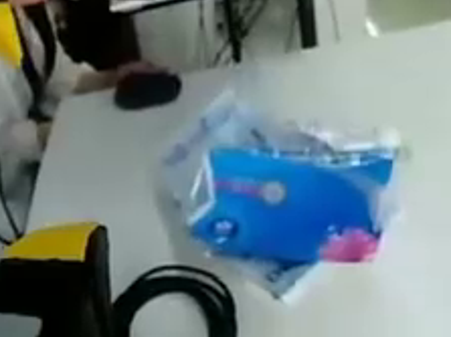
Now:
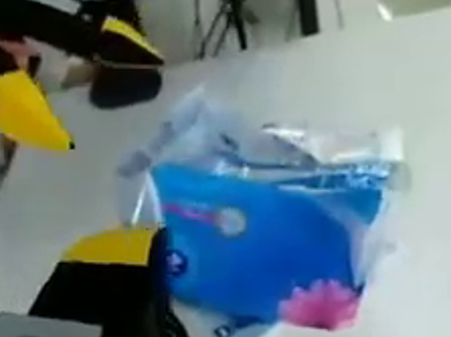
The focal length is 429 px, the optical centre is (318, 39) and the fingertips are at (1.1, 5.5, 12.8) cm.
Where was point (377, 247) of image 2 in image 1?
[390, 206]
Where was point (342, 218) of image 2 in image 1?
[361, 185]
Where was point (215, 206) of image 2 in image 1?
[260, 181]
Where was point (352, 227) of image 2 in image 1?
[370, 190]
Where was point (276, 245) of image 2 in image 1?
[310, 208]
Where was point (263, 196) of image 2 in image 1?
[298, 173]
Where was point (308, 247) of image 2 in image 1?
[335, 208]
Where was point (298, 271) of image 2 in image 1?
[329, 225]
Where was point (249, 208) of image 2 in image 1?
[287, 182]
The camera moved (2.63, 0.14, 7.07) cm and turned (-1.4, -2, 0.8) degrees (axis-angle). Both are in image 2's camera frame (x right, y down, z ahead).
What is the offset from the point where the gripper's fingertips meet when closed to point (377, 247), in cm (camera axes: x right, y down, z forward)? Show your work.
Match in image 1: (390, 206)
Lens distortion: too large to triangulate
Depth by eye ≈ 17.0 cm
Right of the camera ≈ 2.6 cm
Down from the camera ≈ 9.1 cm
From the fingertips = (right, down, depth) - fingertips = (2.6, 9.1, 17.0) - (1.1, 5.5, 12.8) = (1.5, 3.6, 4.2) cm
Between the fingers? no
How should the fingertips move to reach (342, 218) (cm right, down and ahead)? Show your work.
Match in image 1: (361, 185)
Lens distortion: too large to triangulate
Depth by eye ≈ 18.1 cm
Right of the camera ≈ 1.1 cm
Down from the camera ≈ 8.1 cm
From the fingertips = (right, down, depth) - fingertips = (1.1, 8.1, 18.1) - (1.1, 5.5, 12.8) = (0.0, 2.6, 5.3) cm
Between the fingers? no
